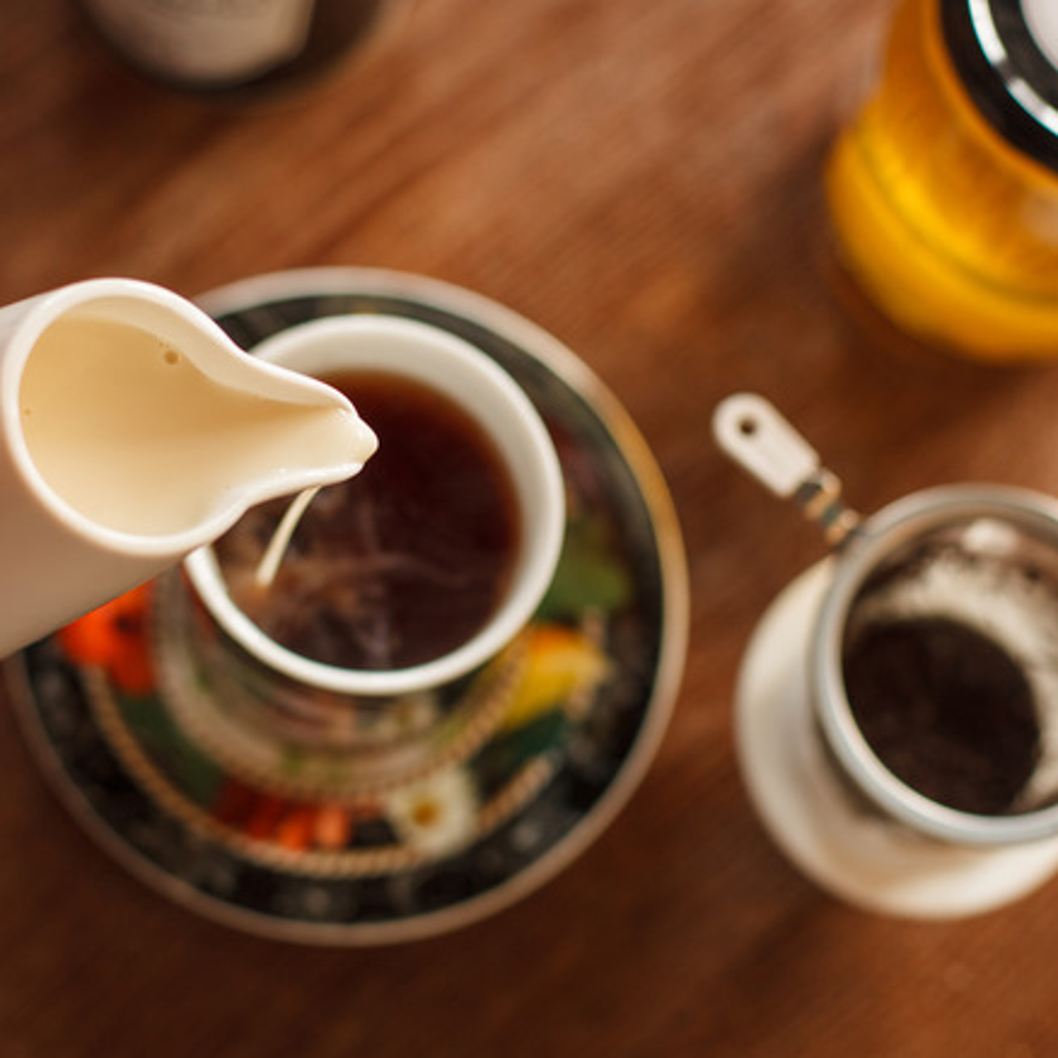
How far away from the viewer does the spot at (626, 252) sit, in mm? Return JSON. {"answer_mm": 524}
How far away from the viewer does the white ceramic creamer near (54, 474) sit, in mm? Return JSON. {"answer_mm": 365}
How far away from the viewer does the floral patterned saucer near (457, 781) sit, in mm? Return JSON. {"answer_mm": 492}
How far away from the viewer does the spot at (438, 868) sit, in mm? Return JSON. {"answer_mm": 484}
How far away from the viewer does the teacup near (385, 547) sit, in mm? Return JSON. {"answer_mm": 463}
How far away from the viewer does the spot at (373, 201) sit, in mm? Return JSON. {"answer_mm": 519}
